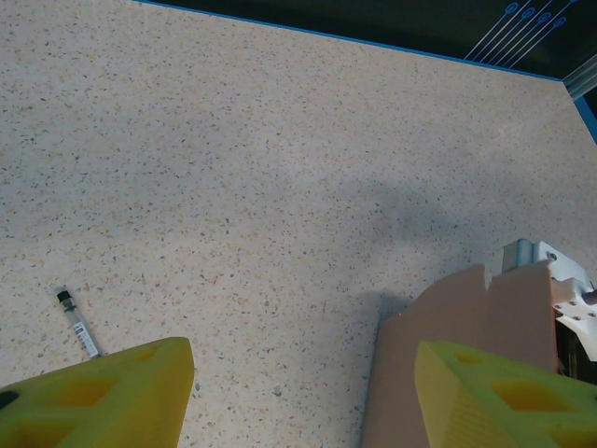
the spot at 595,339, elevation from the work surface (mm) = 149
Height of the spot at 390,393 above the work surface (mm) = 37
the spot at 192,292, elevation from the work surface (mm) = 0
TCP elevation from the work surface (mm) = 218
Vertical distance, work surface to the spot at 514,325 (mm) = 157
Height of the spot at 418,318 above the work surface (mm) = 67
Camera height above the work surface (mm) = 310
